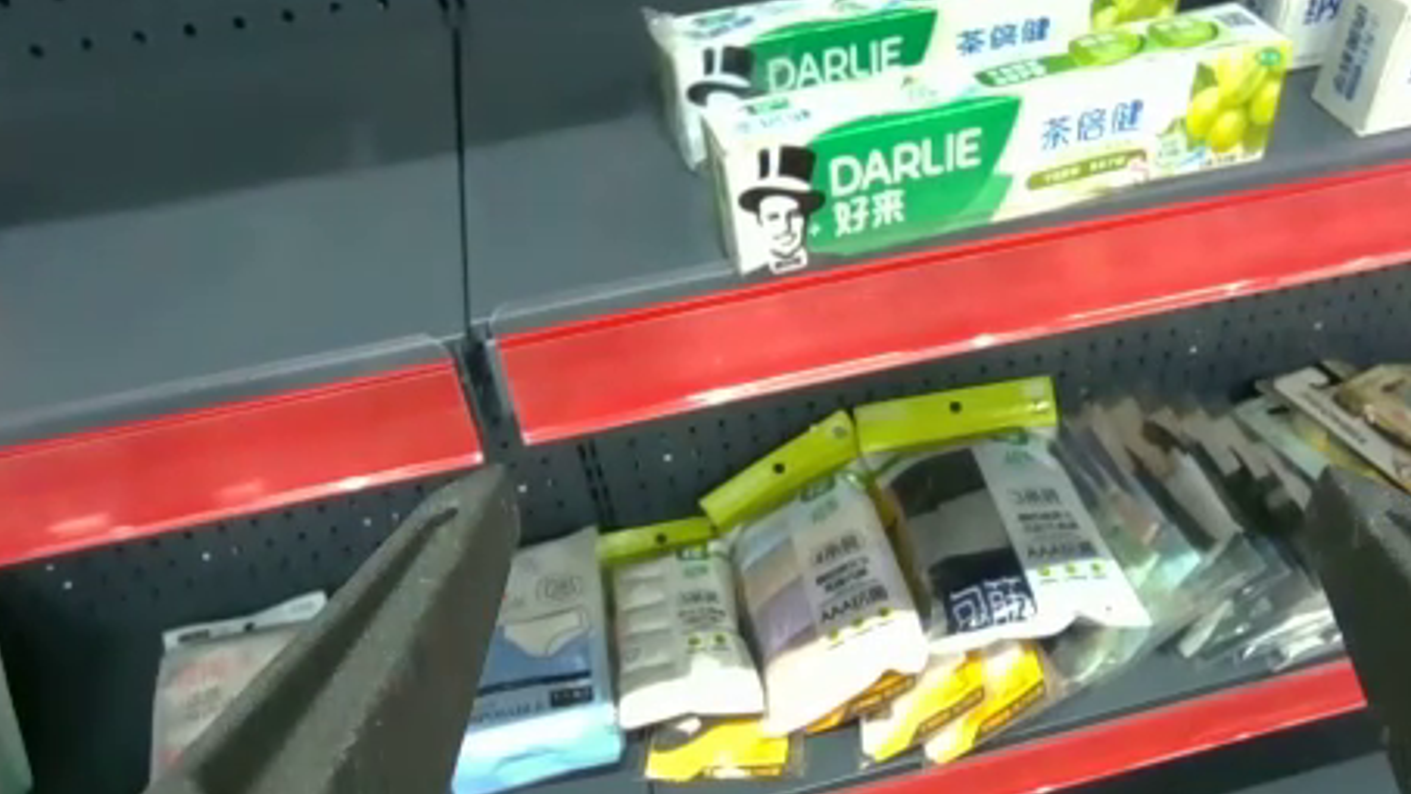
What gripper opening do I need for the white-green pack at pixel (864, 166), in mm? I'd estimate 53 millimeters.
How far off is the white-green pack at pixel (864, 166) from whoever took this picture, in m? It's about 0.364 meters away.
